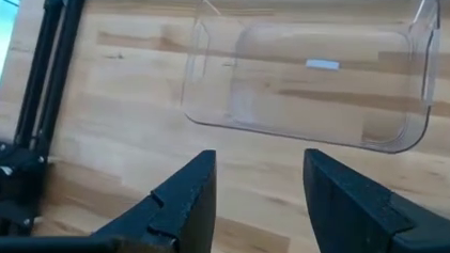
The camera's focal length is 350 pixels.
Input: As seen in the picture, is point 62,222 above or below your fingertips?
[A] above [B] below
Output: B
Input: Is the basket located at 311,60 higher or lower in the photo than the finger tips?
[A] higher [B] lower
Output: A
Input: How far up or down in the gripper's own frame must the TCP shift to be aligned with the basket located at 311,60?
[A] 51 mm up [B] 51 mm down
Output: B
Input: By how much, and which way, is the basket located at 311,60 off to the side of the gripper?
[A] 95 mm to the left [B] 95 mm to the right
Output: B
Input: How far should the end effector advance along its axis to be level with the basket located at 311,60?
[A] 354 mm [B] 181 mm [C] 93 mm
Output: A
